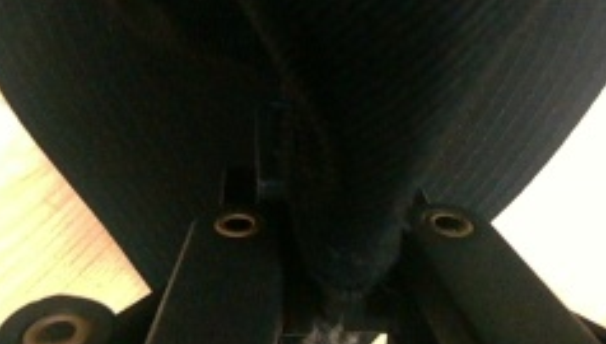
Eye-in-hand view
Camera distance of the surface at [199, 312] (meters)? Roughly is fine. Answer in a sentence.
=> The surface at [199, 312] appears at a camera distance of 0.06 m.
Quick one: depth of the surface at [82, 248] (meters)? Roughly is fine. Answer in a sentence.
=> The z-distance from the camera to the surface at [82, 248] is 0.21 m.
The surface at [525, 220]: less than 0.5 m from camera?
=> yes
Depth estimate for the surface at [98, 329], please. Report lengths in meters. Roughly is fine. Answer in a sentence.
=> The range from the camera to the surface at [98, 329] is 0.06 m.
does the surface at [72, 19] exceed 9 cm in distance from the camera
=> yes
